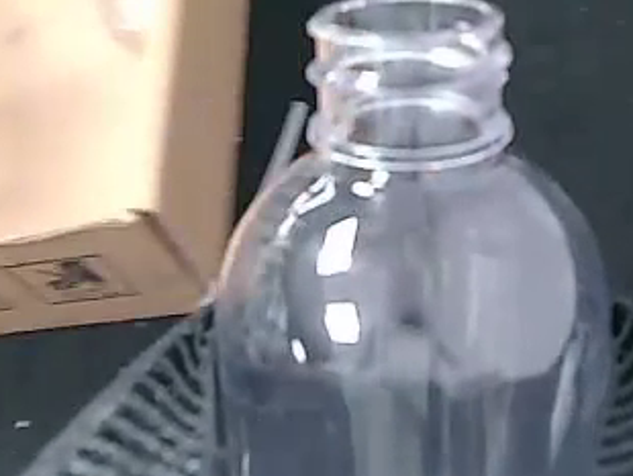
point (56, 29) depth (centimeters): 28.4
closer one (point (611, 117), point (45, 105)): point (611, 117)
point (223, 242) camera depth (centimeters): 23.6
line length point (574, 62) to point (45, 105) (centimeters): 14.9
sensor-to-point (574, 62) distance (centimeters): 23.4
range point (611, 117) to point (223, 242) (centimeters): 10.2
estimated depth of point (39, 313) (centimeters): 23.8
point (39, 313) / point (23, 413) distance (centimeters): 2.4
